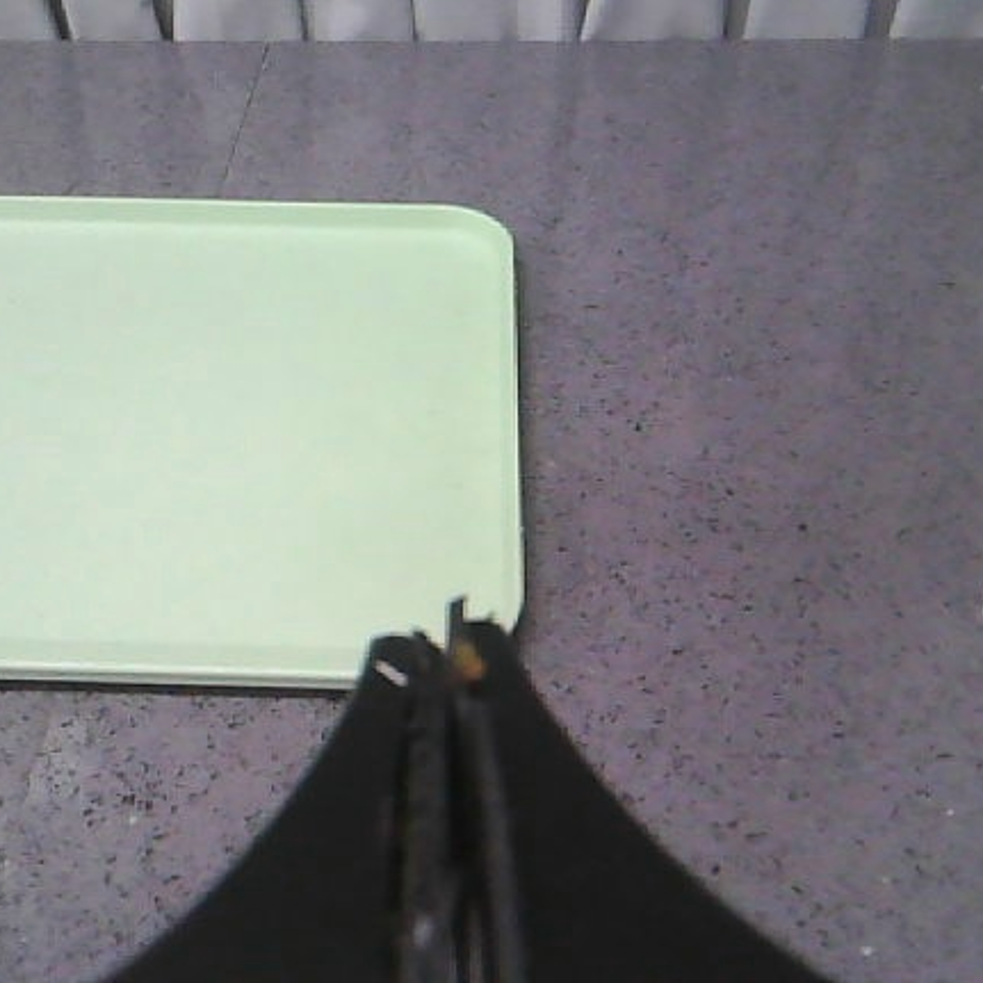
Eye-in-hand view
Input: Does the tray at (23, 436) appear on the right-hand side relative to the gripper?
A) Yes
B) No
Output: B)
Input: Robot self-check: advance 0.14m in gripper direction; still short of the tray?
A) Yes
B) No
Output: A)
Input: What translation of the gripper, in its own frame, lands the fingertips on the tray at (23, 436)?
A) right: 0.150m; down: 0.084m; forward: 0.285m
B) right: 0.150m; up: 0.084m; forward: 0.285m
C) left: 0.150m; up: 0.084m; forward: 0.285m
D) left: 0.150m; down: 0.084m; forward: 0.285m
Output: D)
